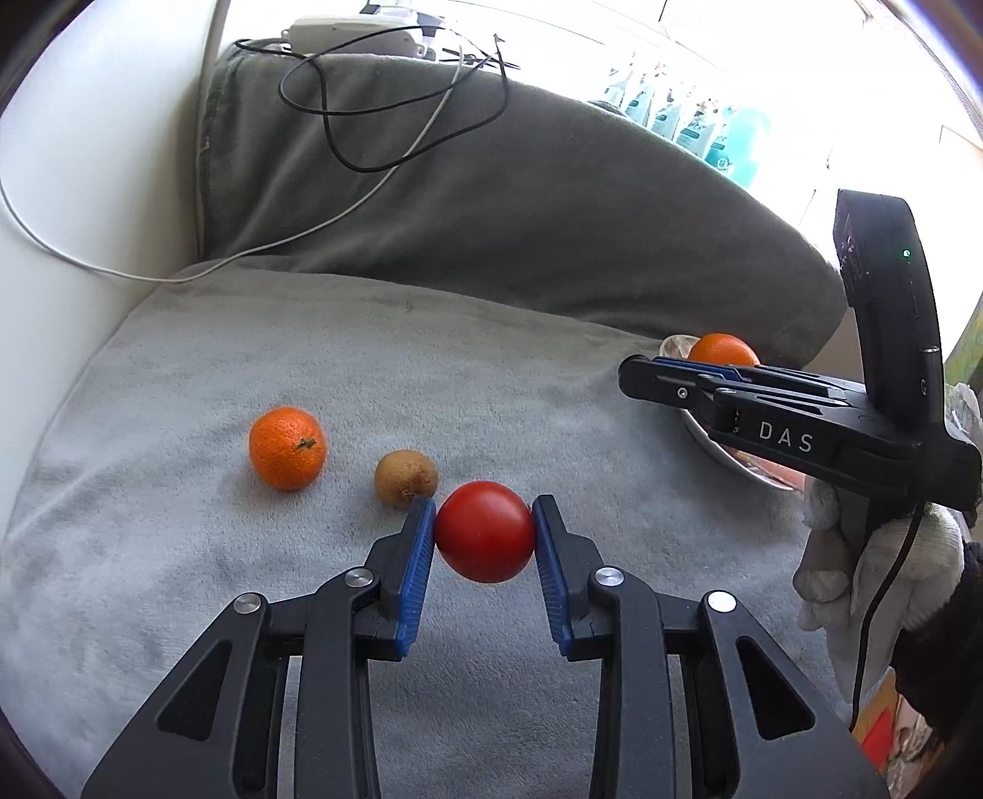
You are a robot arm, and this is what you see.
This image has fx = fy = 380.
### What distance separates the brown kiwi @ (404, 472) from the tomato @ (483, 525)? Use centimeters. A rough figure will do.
approximately 6 centimeters

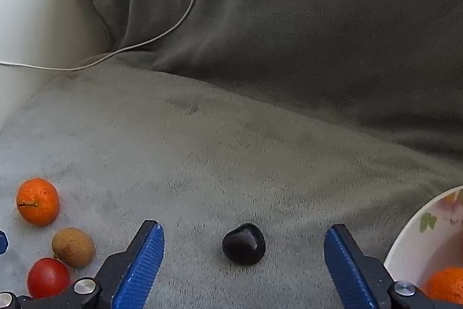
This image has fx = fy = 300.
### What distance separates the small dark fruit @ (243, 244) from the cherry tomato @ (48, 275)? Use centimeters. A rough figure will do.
approximately 13 centimeters

